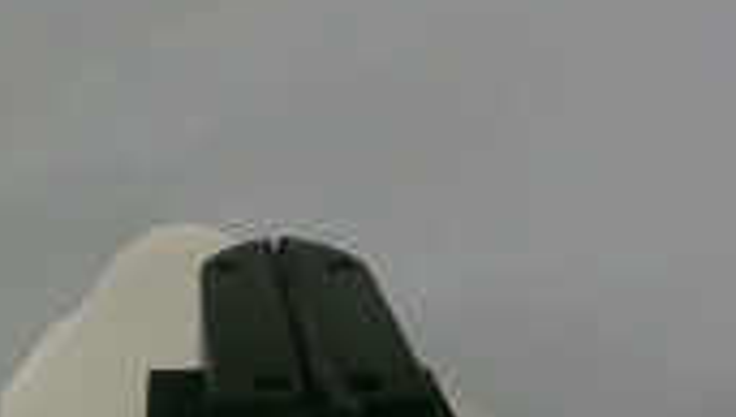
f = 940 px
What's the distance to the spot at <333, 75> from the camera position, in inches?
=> The depth is 6.6in.
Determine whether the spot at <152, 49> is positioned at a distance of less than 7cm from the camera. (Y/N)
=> N
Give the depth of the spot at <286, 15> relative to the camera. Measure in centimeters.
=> Roughly 16.9cm from the viewpoint.
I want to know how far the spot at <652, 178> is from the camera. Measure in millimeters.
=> Roughly 163mm.
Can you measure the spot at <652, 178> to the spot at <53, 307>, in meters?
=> It's about 0.103m.
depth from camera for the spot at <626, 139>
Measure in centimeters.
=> The spot at <626, 139> sits about 16.4cm away.
